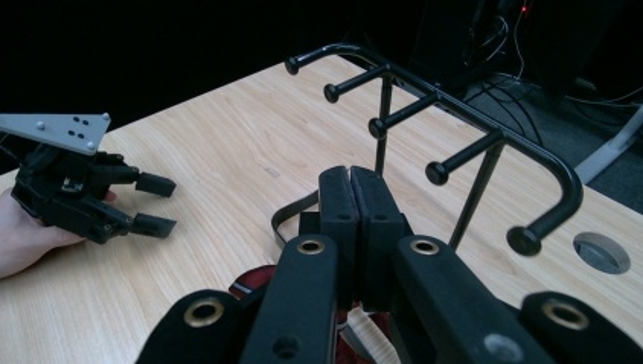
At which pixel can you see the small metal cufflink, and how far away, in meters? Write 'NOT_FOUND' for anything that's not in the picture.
NOT_FOUND
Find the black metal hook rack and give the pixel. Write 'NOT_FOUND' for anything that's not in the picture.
(x=465, y=110)
